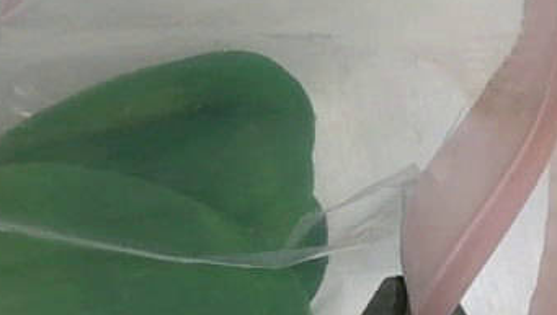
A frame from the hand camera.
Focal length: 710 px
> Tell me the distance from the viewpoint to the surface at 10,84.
323 mm
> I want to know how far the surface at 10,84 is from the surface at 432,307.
251 mm
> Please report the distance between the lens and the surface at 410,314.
116 mm
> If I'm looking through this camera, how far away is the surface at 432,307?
118 mm
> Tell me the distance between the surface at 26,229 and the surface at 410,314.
240 mm
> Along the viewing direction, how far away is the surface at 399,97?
333 mm
